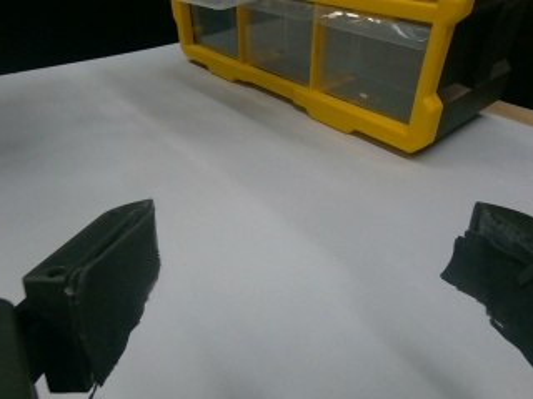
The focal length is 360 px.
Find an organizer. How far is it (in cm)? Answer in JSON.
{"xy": [392, 68], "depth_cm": 29.9}
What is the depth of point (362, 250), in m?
0.230
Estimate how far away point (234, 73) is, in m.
0.457
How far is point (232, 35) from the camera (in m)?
0.449
